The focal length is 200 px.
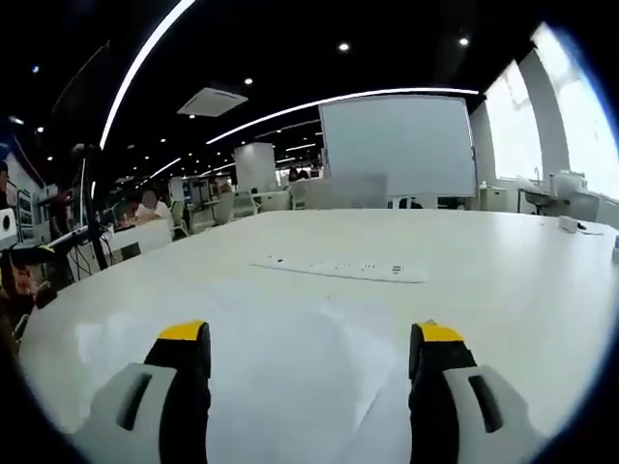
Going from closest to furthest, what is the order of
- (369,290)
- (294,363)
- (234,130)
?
(294,363) < (369,290) < (234,130)

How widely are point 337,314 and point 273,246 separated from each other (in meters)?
0.299

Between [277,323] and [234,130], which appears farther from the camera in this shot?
[234,130]

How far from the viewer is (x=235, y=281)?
0.995 feet

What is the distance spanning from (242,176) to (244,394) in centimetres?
514.5

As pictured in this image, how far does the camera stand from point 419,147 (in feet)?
3.058

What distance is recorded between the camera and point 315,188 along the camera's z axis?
106.6 cm

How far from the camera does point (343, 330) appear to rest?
17.9cm

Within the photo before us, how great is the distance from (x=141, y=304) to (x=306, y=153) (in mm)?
4886

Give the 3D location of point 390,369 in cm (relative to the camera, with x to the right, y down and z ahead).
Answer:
(6.1, 10.3, 12.2)

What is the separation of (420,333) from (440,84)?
448.2 centimetres

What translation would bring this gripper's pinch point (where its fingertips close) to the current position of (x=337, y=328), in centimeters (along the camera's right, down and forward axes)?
(1.5, 3.5, 5.5)

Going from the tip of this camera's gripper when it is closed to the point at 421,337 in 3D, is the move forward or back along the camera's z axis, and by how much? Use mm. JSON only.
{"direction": "back", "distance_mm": 48}

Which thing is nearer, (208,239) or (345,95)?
(208,239)

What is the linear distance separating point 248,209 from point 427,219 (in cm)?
304.3

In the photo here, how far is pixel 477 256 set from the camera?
0.271 meters

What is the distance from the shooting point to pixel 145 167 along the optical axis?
440.0cm

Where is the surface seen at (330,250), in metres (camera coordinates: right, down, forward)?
(0.040, 0.031, 0.400)

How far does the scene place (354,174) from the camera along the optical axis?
109.0 cm

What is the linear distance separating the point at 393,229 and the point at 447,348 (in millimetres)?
464

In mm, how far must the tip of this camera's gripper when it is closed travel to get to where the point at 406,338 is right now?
87

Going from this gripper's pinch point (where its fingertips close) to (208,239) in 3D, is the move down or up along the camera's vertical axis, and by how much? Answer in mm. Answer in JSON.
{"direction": "up", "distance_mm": 42}

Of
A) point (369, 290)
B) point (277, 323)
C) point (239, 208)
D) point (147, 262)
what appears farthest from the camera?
point (239, 208)

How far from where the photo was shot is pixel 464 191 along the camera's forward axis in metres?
0.913

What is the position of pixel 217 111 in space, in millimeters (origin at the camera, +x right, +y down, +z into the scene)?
(-1652, -2206, 2885)

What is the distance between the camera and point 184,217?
2.360m

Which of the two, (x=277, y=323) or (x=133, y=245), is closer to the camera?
(x=277, y=323)
